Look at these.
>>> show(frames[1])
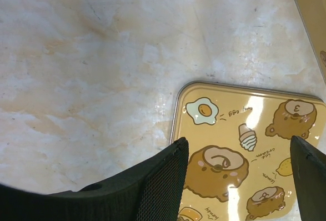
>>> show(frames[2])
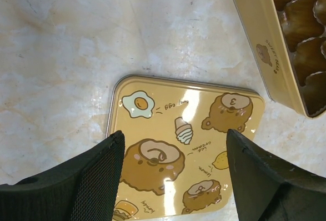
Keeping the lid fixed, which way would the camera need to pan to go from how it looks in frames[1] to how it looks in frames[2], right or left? right
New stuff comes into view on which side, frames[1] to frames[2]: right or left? right
